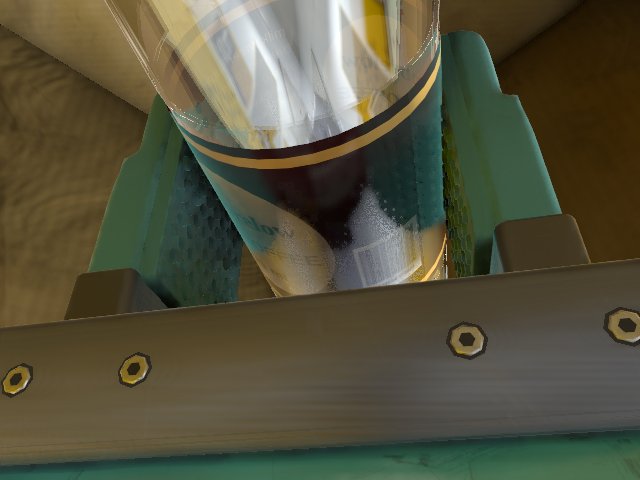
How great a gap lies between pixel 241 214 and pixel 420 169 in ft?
0.121

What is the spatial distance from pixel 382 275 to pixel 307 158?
0.043m

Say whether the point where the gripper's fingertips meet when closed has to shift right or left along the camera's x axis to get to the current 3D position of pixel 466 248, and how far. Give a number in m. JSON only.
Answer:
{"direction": "right", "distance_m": 0.023}

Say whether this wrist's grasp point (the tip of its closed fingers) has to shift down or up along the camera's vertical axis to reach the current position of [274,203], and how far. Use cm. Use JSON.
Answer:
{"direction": "down", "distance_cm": 2.2}

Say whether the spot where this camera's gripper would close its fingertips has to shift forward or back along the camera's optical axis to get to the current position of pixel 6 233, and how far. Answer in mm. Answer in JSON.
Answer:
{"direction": "forward", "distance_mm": 132}

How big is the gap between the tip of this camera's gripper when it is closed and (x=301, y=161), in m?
0.046

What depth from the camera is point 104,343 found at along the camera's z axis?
0.239ft

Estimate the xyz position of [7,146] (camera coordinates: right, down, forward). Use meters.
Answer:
(-0.171, -0.051, 0.285)

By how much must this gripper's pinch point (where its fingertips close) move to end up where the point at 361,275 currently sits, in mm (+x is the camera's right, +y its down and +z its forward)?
(8, 37, -13)

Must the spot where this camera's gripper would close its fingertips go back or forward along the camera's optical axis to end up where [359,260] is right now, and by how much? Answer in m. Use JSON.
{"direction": "back", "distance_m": 0.017}

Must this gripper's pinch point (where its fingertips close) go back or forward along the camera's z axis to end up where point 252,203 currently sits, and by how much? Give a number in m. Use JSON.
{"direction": "back", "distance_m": 0.030}

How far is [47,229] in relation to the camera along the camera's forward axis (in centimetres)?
27.8

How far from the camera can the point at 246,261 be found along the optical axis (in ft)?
1.271

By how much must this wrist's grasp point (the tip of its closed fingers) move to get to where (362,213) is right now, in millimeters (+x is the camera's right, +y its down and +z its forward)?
(7, 24, -29)

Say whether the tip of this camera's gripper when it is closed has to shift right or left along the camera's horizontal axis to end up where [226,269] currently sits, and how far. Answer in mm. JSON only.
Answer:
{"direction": "left", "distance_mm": 23}

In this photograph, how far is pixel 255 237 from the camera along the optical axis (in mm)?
112

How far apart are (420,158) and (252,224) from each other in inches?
1.41

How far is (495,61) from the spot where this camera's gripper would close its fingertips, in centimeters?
29.5

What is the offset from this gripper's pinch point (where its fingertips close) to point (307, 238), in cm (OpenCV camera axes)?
(-0.4, 2.9, -2.5)

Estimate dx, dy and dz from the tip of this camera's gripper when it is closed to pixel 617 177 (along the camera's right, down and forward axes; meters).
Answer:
(0.158, -0.005, 0.152)
